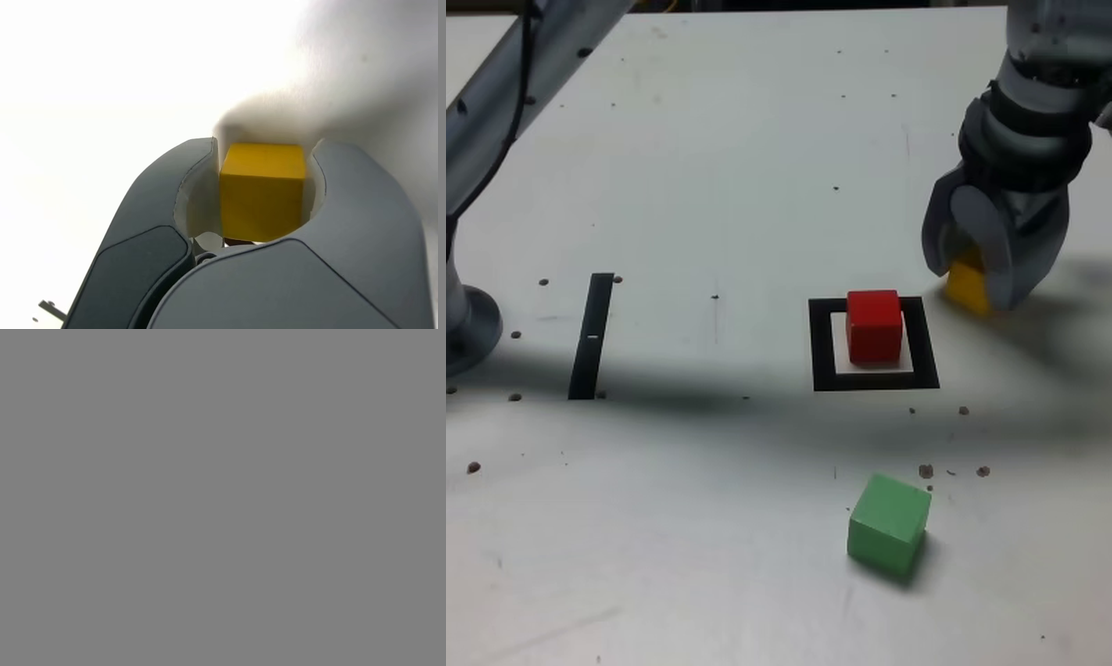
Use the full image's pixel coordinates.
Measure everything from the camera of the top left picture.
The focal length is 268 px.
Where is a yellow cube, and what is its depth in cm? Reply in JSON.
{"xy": [261, 193], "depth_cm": 12.3}
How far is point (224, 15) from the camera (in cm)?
12.9
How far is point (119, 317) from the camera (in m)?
0.06
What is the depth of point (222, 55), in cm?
13.8
